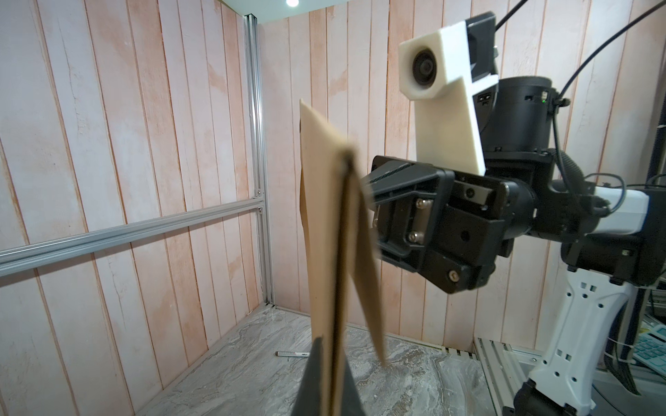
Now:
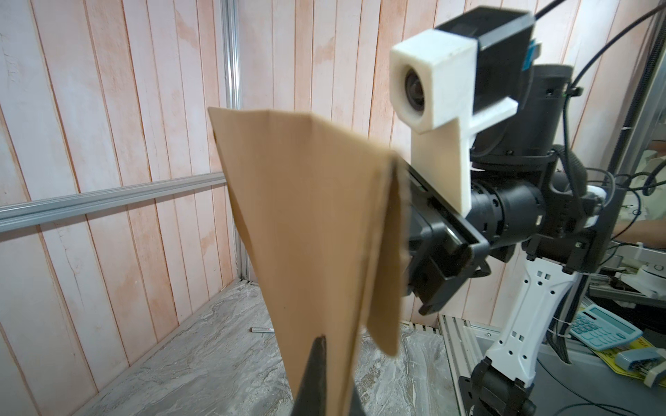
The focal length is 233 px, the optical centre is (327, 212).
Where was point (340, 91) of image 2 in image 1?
[354, 117]
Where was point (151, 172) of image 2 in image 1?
[185, 203]
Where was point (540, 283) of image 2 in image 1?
[585, 296]
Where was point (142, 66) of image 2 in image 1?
[180, 112]
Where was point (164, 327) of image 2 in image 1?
[195, 351]
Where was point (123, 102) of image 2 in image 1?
[164, 144]
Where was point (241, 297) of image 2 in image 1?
[267, 321]
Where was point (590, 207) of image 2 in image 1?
moved
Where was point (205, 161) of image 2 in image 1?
[232, 190]
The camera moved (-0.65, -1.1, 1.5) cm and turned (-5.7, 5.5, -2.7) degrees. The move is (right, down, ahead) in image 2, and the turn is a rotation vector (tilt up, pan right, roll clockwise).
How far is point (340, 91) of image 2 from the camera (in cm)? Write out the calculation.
Same point in image 1: (354, 117)
Lens distortion: small
With the camera's turn undone = (354, 117) rotated by (5.7, -5.5, 2.7) degrees = (337, 91)
Shift in x = 337 - 340 = -3 px, too small to triangulate
Depth ≈ 68.9 cm
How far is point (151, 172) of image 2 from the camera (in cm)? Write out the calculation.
Same point in image 1: (185, 203)
Lens distortion: small
With the camera's turn undone = (185, 203) rotated by (5.7, -5.5, 2.7) degrees = (152, 170)
Shift in y = 170 - 172 = -2 px, too small to triangulate
Depth ≈ 56.2 cm
